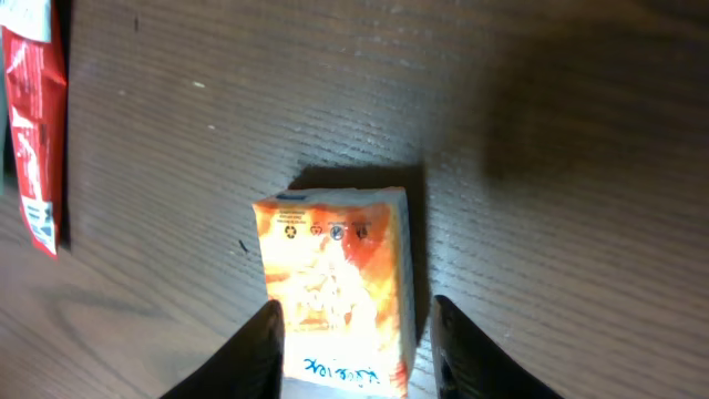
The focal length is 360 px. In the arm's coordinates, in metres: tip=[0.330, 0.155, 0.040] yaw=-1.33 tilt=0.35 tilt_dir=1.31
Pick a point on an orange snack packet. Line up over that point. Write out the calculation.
Orange snack packet: at (334, 232)
Where the gripper would land: (372, 289)
Error right in the image: about -0.013 m
Error up in the image: about 0.019 m
Image right, in the arm's axes = (cos(yaw), sin(yaw)) = (cos(-1.33), sin(-1.33)) = (0.238, -0.971)
Image up, in the arm's axes = (-sin(yaw), cos(yaw)) = (0.971, 0.238)
Move = error right * image right + error up * image up = -0.013 * (0.238, -0.971) + 0.019 * (0.971, 0.238) = (0.015, 0.017) m
New position = tip + move = (0.330, 0.155) + (0.015, 0.017) = (0.345, 0.172) m
Length of the move = sqrt(0.015^2 + 0.017^2) = 0.023 m
Lined up already (within 0.02 m)? 0.023 >= 0.02, so no
